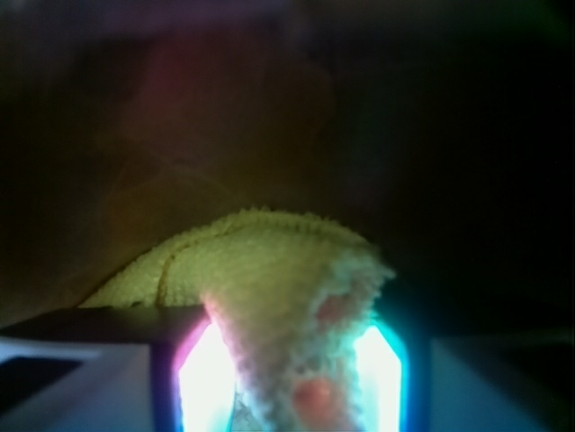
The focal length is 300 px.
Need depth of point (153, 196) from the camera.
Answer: Approx. 3.6 in.
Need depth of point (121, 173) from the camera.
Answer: Approx. 3.6 in.
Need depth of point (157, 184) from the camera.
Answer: Approx. 3.6 in.
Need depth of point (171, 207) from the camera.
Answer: Approx. 3.6 in.
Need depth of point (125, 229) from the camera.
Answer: Approx. 3.7 in.
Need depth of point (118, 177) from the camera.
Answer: Approx. 3.6 in.
